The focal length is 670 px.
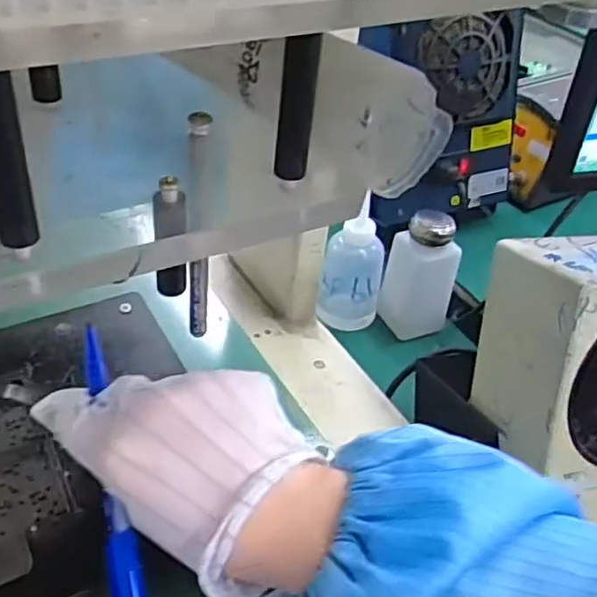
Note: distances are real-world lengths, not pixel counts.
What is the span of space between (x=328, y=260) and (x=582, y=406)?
0.290 meters

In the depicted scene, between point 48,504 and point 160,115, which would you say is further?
point 48,504

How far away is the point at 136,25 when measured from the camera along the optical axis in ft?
0.378

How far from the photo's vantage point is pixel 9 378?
14.24 inches

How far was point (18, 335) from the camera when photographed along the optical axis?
0.384m

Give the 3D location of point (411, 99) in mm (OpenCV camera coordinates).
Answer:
(34, -60, 205)

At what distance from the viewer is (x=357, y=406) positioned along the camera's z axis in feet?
1.636

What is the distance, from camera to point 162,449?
25.5 cm

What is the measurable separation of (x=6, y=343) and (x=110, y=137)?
0.604 feet

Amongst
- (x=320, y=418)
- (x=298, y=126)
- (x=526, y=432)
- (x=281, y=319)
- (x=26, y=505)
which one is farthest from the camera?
(x=281, y=319)

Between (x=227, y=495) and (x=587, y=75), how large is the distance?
1.203 feet

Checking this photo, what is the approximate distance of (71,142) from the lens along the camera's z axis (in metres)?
0.244

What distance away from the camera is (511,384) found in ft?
1.414

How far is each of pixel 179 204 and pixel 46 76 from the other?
0.254 feet

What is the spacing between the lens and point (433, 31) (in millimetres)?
609

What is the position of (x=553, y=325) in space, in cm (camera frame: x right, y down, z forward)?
(14.6, 1.6, 38.8)

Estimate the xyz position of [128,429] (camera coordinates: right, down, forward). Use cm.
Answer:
(-6.5, 5.0, 25.3)

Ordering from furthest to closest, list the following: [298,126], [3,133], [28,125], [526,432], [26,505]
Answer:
[526,432], [26,505], [28,125], [298,126], [3,133]

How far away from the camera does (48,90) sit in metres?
0.235

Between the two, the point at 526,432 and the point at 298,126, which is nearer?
the point at 298,126

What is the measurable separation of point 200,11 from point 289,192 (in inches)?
3.79

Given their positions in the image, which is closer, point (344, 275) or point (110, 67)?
point (110, 67)
